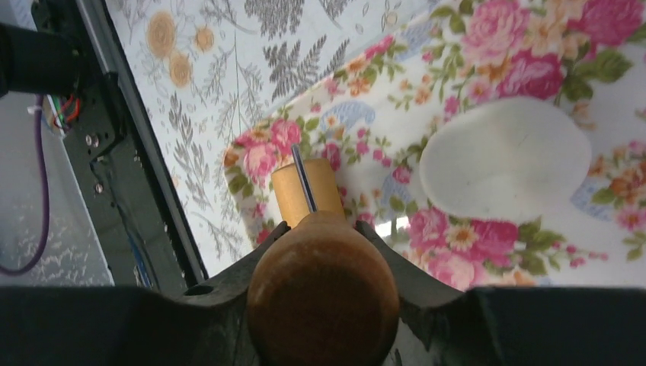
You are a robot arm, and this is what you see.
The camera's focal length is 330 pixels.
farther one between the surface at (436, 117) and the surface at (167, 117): The surface at (167, 117).
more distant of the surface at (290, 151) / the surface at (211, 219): The surface at (211, 219).
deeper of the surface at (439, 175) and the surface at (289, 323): The surface at (439, 175).
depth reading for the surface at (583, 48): 6.3 inches.
